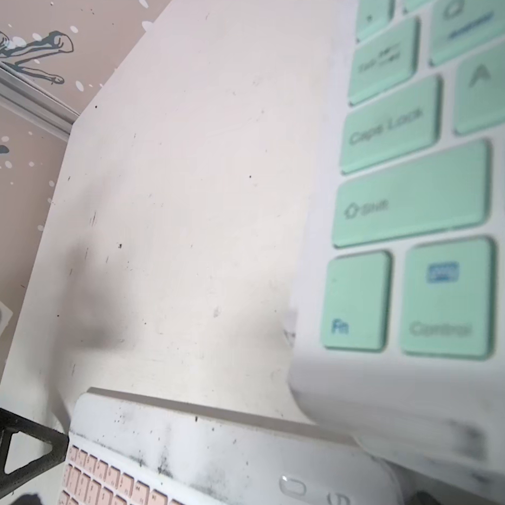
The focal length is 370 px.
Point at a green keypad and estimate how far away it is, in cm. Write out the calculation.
Location: (446, 296)
Endpoints: (444, 355), (447, 242)
Span in pixels = sqrt((447 - 444)^2 + (355 - 242)^2) = 113 px
True span: about 1.9 cm
Distance from the camera = focal length * true span / span in pixels = 370 * 1.9 / 113 = 6.2 cm
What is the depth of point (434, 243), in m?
0.067
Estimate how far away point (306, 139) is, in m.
0.164
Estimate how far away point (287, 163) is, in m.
0.169
